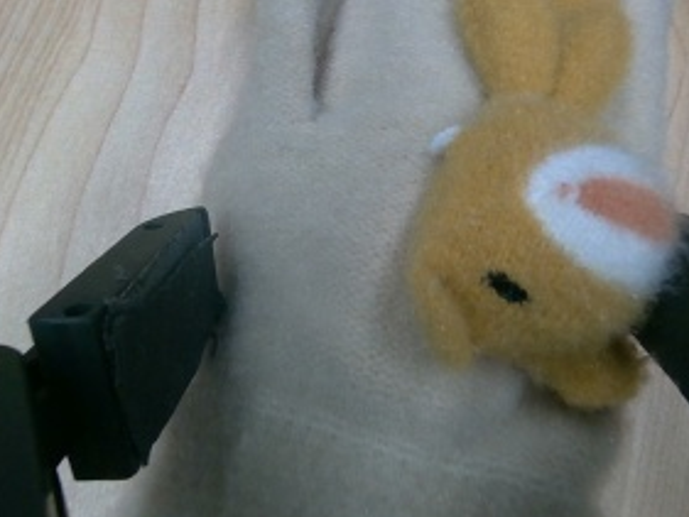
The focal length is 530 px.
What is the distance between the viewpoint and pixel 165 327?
7.4 cm

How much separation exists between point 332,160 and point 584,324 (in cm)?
4.4

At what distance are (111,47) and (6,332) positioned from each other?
73 mm

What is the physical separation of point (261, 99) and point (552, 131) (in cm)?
4.7

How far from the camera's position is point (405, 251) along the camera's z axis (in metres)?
0.07

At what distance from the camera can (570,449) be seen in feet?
0.24

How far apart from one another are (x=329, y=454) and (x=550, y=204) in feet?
0.14

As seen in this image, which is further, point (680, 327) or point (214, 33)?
point (214, 33)

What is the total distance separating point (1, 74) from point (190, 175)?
2.21 inches

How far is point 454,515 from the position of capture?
2.78 inches

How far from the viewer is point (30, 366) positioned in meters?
0.07

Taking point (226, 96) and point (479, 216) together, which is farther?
point (226, 96)

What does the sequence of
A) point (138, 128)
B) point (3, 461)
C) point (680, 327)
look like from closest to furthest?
point (3, 461) → point (680, 327) → point (138, 128)

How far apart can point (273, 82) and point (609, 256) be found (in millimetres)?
59

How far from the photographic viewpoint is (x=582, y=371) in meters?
0.07

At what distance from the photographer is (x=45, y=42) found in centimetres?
14.0

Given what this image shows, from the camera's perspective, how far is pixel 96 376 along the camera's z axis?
0.06 m

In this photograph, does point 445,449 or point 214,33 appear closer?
point 445,449

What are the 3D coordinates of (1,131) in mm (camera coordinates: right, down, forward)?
(-83, -31, 135)

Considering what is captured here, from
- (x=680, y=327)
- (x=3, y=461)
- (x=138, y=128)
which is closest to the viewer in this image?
(x=3, y=461)

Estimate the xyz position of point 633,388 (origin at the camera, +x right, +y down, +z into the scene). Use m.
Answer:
(0.041, 0.018, 0.072)

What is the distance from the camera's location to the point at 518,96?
7.8 cm

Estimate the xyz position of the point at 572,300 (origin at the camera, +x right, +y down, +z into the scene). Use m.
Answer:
(0.029, 0.005, 0.066)
